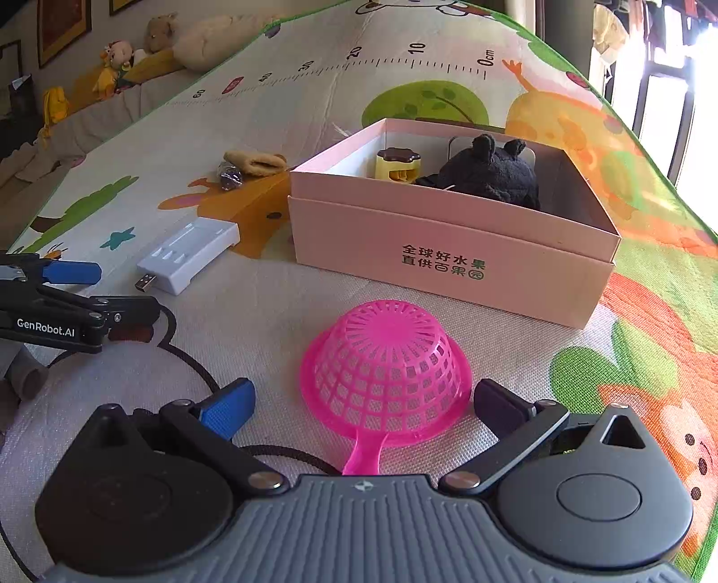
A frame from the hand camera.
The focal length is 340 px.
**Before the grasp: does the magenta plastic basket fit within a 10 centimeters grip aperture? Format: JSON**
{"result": true}

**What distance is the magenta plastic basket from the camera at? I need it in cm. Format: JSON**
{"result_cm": 12}

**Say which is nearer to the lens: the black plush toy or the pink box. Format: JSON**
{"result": "pink box"}

